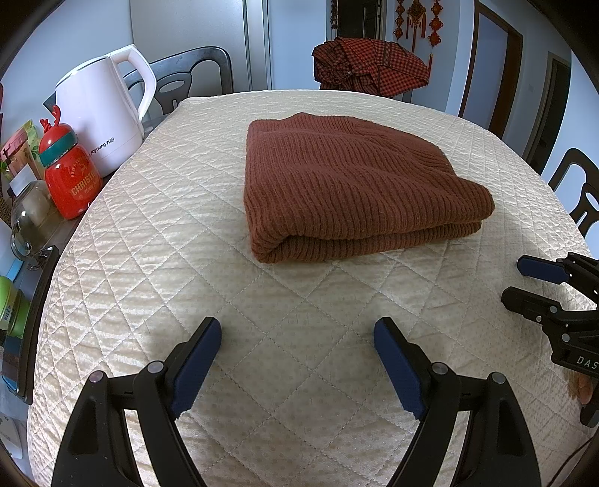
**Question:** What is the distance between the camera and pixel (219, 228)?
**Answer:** 0.165 meters

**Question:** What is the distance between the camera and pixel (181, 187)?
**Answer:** 0.203 meters

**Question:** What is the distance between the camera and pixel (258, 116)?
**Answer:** 0.330 meters

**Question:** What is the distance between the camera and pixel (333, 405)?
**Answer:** 0.093 meters

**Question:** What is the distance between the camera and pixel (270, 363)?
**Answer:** 0.107 meters

